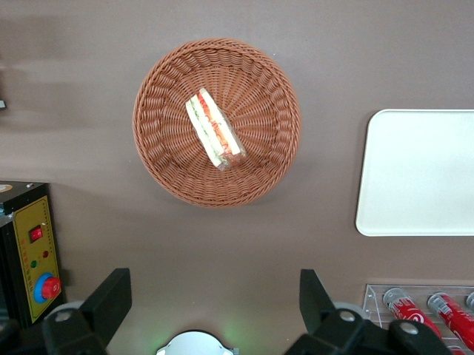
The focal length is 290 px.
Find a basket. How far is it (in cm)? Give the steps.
Position in the image: (159, 111)
Edges: (216, 38), (216, 207)
Span in the image = 207 - 38 = 169 px
Physical span: about 29.1 cm
Distance = focal length * physical span / span in the image = 290 * 29.1 / 169 = 49.9 cm
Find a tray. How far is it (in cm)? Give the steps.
Position in the image: (418, 174)
Edges: (414, 109), (414, 236)
Span in the image = 236 - 109 = 127 px
Physical span: about 26.9 cm
Distance = focal length * physical span / span in the image = 290 * 26.9 / 127 = 61.4 cm
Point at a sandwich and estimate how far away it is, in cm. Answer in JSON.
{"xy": [214, 128], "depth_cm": 46.4}
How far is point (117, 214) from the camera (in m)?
0.606
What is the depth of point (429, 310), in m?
0.674
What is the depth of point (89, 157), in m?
0.571
